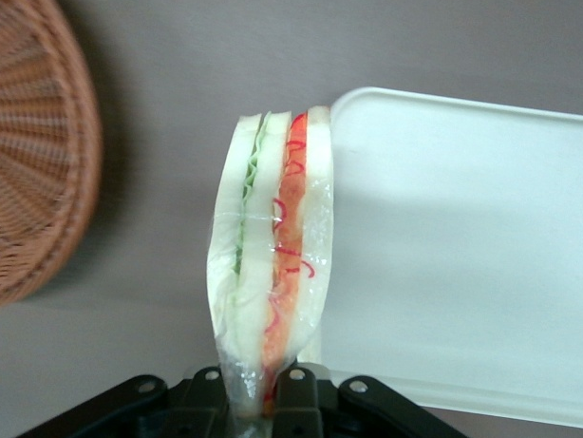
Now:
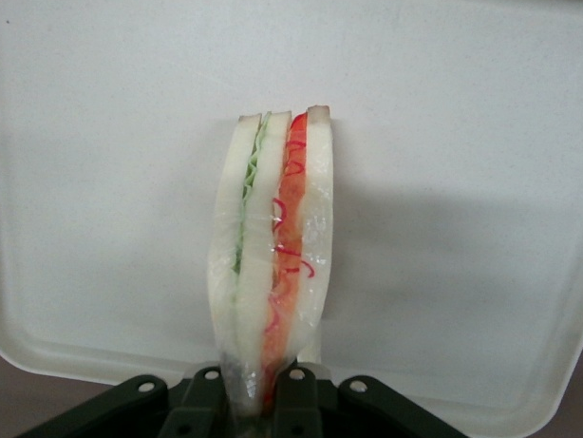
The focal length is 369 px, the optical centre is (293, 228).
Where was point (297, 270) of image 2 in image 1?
moved
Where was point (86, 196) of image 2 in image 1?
[384, 265]
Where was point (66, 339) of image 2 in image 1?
[342, 367]
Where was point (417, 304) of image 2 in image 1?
out of view
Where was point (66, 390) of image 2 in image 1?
hidden
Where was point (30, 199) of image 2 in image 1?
[341, 267]
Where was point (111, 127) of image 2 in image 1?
[414, 219]
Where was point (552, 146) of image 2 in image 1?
out of view
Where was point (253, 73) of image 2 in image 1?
[525, 186]
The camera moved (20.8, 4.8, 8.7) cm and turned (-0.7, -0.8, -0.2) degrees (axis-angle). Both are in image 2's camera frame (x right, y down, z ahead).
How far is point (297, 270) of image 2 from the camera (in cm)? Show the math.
Same point in image 1: it moved, so can't triangulate
Depth: about 14.1 cm
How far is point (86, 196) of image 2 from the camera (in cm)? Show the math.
Same point in image 1: (384, 265)
Lens distortion: small
Corrected for the turn = (384, 265) rotated by (0.7, 0.8, 0.2) degrees = (389, 261)
Parallax in x = 389 - 86 = 303 px
Pixels from centre = 389 - 293 = 96 px
Depth = (focal length * move right - pixels from centre * move ahead) / parallax = (369 * 20.8 - 96 * 8.7) / 303 = (7675.2 - 835.2) / 303 = 6840 / 303 = 22.6 cm
